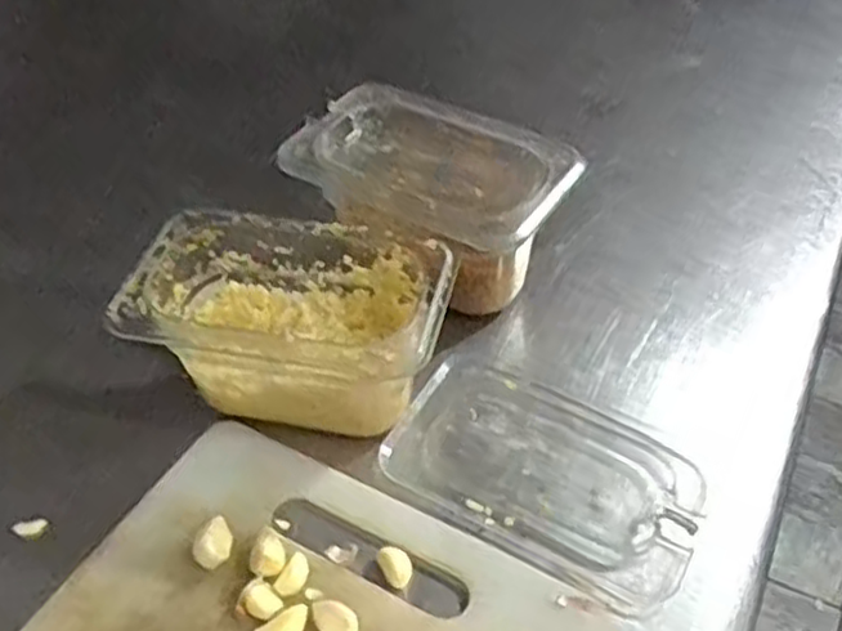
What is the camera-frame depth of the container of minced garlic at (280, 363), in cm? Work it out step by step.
Edges: (114, 293), (434, 350)
True size across the line of sight: about 18.4 cm
Apparent size = sqrt((434 - 114)^2 + (350 - 293)^2) = 325 px
Focal length: about 890 px
Distance = focal length * true size / apparent size = 890 * 18.4 / 325 = 50.4 cm
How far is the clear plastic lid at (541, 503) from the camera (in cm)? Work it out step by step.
Edges: (409, 406), (691, 559)
True size across the line of sight: about 17.7 cm
Apparent size = sqrt((691 - 409)^2 + (559 - 406)^2) = 321 px
Distance = focal length * true size / apparent size = 890 * 17.7 / 321 = 49.1 cm
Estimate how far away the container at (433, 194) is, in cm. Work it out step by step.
Edges: (277, 148), (524, 280)
True size across the line of sight: about 17.9 cm
Apparent size = sqrt((524 - 277)^2 + (280 - 148)^2) = 280 px
Distance = focal length * true size / apparent size = 890 * 17.9 / 280 = 56.9 cm
